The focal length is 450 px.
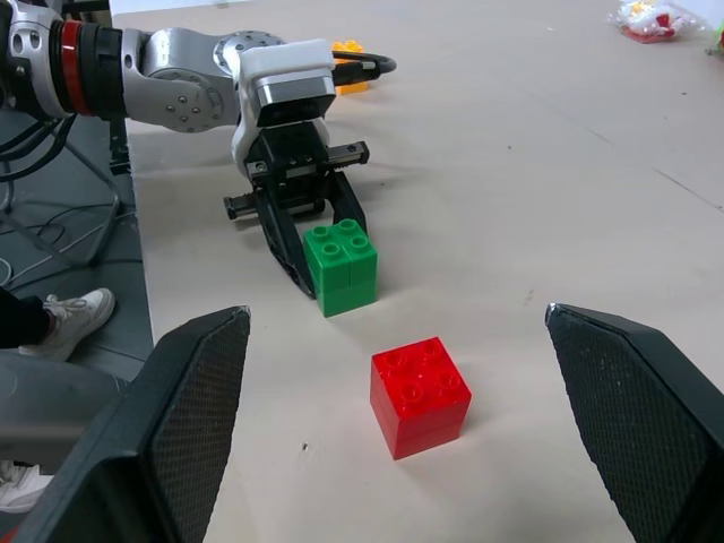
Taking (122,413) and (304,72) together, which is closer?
(122,413)

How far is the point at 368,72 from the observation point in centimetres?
30.6

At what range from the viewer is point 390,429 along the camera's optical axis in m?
0.177

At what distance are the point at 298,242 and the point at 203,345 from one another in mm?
180

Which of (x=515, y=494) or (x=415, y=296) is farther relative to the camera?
(x=415, y=296)

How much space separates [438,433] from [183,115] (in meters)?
0.253

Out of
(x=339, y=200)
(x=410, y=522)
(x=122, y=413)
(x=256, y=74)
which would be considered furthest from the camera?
(x=339, y=200)

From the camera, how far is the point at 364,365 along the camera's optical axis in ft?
0.717

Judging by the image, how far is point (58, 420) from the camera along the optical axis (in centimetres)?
36.3

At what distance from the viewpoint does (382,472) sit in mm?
182

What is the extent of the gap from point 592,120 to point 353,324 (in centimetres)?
30.7

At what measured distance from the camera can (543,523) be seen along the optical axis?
163 millimetres

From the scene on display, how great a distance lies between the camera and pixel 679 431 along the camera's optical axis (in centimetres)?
6.1

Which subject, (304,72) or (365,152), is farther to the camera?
(365,152)

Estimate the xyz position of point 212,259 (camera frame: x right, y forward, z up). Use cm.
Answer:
(-8.9, 27.5, 0.7)

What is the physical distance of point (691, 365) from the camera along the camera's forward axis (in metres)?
0.068

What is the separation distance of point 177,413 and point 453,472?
0.147 metres

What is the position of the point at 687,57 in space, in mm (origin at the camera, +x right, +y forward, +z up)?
(373, 500, 241)

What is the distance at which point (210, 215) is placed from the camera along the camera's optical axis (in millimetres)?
307

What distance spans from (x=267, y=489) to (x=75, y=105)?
25.8 cm

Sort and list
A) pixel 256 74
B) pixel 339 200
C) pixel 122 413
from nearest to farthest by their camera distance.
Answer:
pixel 122 413 → pixel 256 74 → pixel 339 200

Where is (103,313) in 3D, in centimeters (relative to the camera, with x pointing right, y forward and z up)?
(-68.5, 120.5, -11.7)

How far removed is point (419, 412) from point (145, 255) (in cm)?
20.4
